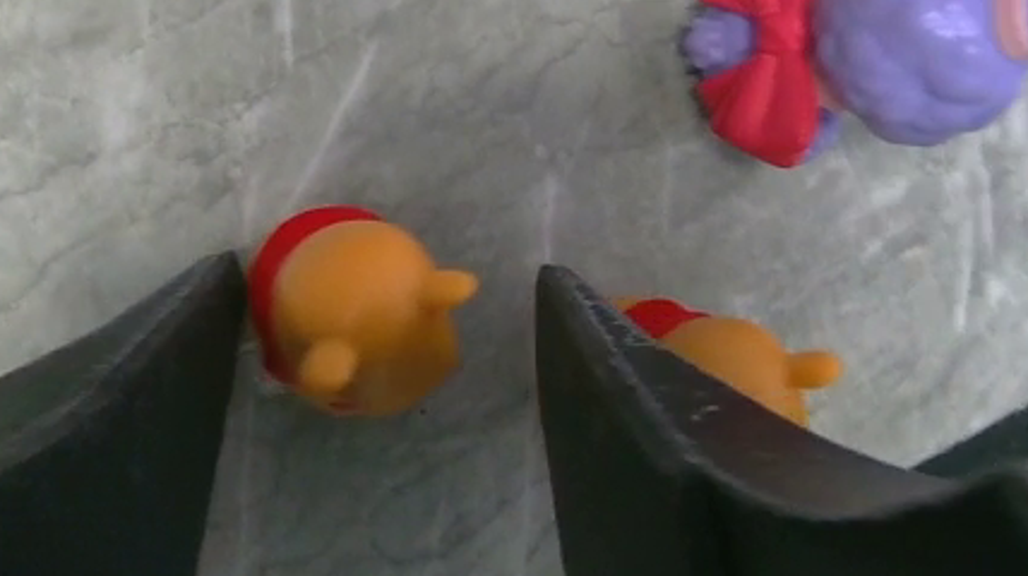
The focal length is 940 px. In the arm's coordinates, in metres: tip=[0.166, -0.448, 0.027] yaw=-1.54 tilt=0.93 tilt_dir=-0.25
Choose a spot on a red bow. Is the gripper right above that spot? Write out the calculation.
Red bow: pixel (769, 37)
Where the gripper would land: (384, 283)
Gap right in the picture ≈ 0.064 m
Gap up in the picture ≈ 0.041 m
Picture right, in the arm's axes = (cos(yaw), sin(yaw)) = (cos(-1.54), sin(-1.54)) = (0.031, -1.000)
Picture up, in the arm's axes = (-sin(yaw), cos(yaw)) = (1.000, 0.031)
Move = gap right · picture right + gap up · picture up = 0.064 · (0.031, -1.000) + 0.041 · (1.000, 0.031) = (0.043, -0.063) m
Target = tip + move = (0.166, -0.448) + (0.043, -0.063) = (0.209, -0.511) m
Distance to move = √(0.043² + (-0.063)²) = 0.076 m
Lined up (within 0.02 m)? 0.076 ≥ 0.02, so no
